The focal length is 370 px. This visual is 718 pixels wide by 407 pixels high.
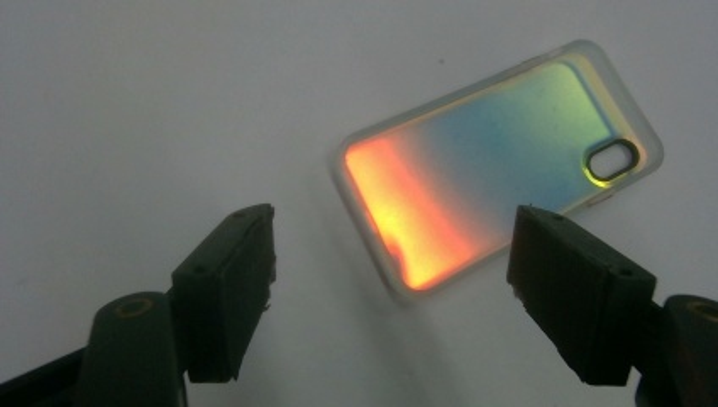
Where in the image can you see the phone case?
(495, 173)

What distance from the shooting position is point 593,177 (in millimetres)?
187

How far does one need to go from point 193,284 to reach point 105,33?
15.0cm

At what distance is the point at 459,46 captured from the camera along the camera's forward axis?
18.3 cm

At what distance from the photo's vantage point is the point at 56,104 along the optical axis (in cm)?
15.2

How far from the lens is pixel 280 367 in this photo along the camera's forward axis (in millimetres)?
151

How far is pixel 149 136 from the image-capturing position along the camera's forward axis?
15.8 centimetres

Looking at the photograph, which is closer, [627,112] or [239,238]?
[239,238]

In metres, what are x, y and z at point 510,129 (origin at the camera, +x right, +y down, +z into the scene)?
(0.077, -0.037, 0.185)

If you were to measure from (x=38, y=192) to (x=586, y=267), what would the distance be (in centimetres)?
19.0

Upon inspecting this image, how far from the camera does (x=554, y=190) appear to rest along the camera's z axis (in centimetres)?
18.4

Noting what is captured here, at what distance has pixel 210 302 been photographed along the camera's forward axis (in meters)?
0.068

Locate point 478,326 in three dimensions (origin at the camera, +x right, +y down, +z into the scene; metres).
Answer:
(0.055, 0.056, 0.168)

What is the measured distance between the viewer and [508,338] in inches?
6.63

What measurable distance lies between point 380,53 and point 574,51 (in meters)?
0.107

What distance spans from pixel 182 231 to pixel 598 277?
5.80 inches

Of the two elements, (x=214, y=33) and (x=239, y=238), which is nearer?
(x=239, y=238)
